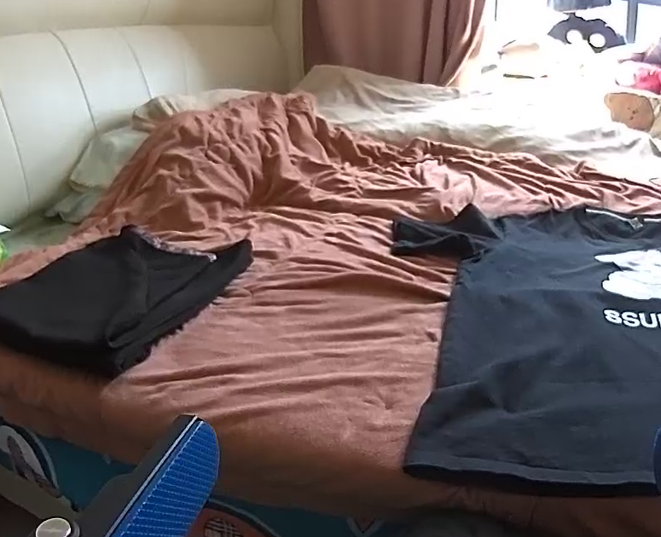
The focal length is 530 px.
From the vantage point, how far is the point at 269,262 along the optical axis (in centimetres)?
73.5

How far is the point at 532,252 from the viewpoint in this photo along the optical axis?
0.754 meters

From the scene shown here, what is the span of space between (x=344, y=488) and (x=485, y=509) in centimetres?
10.6

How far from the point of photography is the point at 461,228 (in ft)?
2.849

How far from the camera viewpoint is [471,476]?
34.1 centimetres

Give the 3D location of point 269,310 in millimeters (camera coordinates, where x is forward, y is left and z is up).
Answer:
(600, 70, -48)

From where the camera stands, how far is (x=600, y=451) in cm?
34.5

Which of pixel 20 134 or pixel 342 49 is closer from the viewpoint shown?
pixel 20 134

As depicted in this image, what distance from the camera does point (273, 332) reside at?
1.826 feet

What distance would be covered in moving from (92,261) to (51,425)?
0.883ft

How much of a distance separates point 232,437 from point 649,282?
1.898 feet

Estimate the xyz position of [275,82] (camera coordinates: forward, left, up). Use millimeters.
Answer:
(1822, 219, 670)

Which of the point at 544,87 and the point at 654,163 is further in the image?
the point at 544,87

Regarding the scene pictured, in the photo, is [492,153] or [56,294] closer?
[56,294]

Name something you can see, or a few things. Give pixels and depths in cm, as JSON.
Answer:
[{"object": "folded black garment", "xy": [113, 295], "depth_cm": 55.3}]

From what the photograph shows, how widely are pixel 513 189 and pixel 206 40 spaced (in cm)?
99.4

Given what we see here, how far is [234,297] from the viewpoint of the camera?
635mm

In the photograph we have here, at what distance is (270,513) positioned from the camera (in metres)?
0.415
